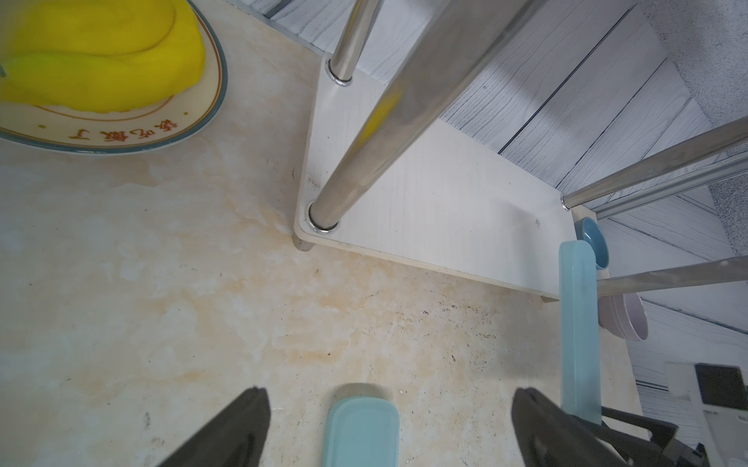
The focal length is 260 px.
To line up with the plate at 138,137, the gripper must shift left.
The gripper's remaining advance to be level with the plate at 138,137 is 164mm.
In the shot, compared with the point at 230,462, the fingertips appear higher.
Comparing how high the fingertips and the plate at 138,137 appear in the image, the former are lower.
